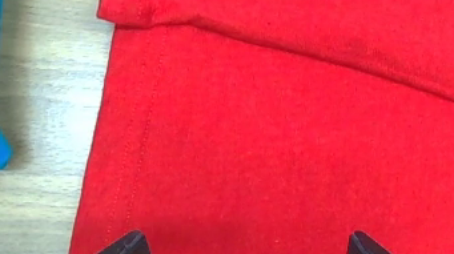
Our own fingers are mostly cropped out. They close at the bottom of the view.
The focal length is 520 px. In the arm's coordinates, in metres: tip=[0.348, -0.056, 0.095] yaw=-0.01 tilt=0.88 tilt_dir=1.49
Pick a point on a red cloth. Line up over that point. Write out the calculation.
Red cloth: at (425, 51)
Where the gripper would land: (237, 222)
Offset right in the image ≈ 0.081 m
Offset up in the image ≈ 0.074 m
Image right, in the arm's axes = (cos(yaw), sin(yaw)) = (cos(-0.01), sin(-0.01)) = (1.000, -0.010)
Image up, in the arm's axes = (-sin(yaw), cos(yaw)) = (0.010, 1.000)
Move = offset right × image right + offset up × image up = 0.081 × (1.000, -0.010) + 0.074 × (0.010, 1.000) = (0.082, 0.073) m
Goal = tip + move = (0.348, -0.056) + (0.082, 0.073) = (0.430, 0.017) m
Length of the move = √(0.082² + 0.073²) = 0.110 m
Lined up before moving (within 0.02 m)? 0.110 ≥ 0.02, so no
